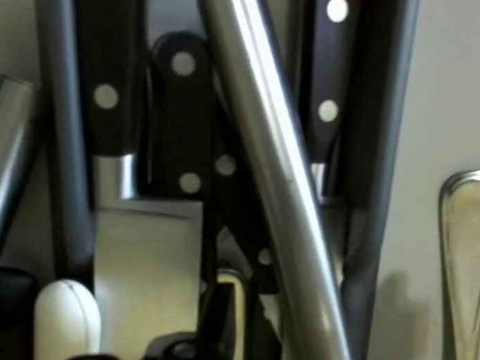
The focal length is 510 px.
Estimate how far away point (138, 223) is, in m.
0.178
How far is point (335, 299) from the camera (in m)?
0.197
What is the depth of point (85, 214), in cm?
17.4
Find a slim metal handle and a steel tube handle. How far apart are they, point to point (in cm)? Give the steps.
Slim metal handle: pixel (472, 232), depth ≈ 22.1 cm
Steel tube handle: pixel (288, 224), depth ≈ 18.3 cm
Difference in the image plane ≈ 8.0 cm
Depth difference = 22.1 − 18.3 = 3.8 cm
Straight-line distance = √(difference in the image plane² + depth difference²) = √(8.0² + 3.8²) = 8.9 cm
